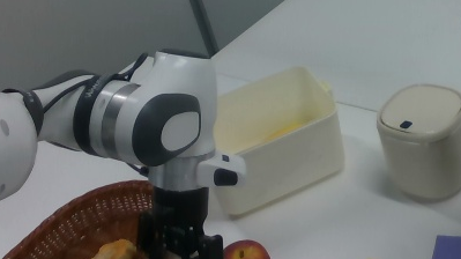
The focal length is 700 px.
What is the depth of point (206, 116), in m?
0.907
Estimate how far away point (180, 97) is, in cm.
85.1
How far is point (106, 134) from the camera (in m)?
0.812
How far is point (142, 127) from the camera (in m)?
0.800
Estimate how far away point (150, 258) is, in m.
1.010
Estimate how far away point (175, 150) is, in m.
0.836
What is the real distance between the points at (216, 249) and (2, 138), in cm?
39.7
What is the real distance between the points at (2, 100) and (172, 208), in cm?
33.9
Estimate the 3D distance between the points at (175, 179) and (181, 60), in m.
0.157
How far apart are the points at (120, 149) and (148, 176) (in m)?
0.127
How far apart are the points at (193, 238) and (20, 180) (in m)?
0.345
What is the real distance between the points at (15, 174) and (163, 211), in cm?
32.5
